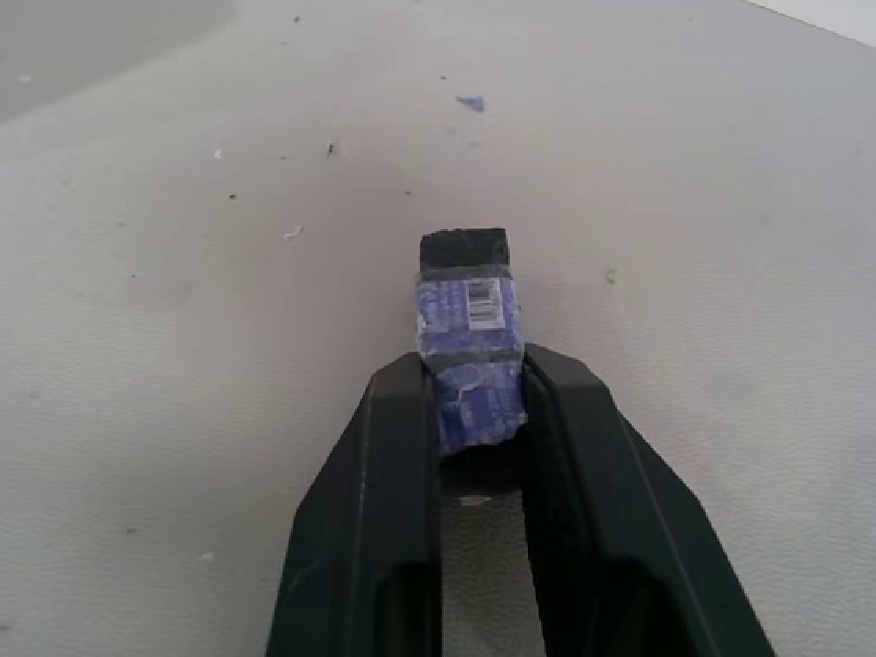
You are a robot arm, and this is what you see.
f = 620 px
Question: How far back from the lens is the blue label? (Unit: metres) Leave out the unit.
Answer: 0.089

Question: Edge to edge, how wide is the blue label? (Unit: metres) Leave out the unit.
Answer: 0.012

